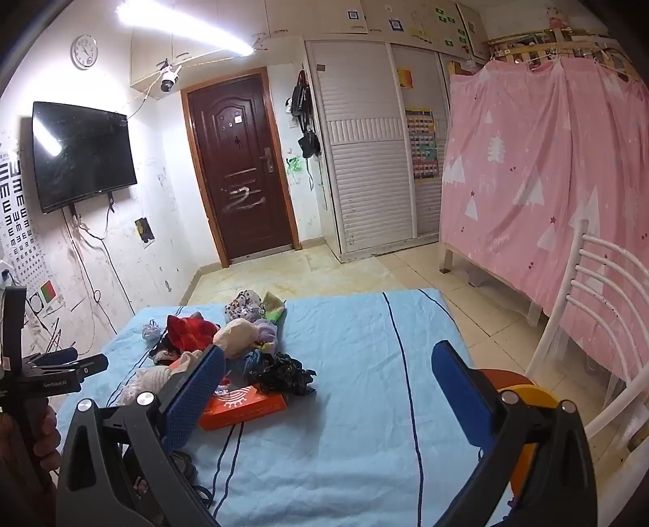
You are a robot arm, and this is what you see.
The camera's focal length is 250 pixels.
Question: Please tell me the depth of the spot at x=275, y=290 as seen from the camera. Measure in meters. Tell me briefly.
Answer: About 1.98 metres.

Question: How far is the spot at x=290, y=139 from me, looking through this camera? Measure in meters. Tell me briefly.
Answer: Maybe 2.18 metres.

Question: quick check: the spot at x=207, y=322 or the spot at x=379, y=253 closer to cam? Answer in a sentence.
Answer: It looks like the spot at x=207, y=322 is nearer.

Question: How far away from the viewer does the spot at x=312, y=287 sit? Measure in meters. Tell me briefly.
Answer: Around 1.93 metres.

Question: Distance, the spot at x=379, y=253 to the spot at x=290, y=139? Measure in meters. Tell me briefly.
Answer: Somewhere around 1.42 metres.

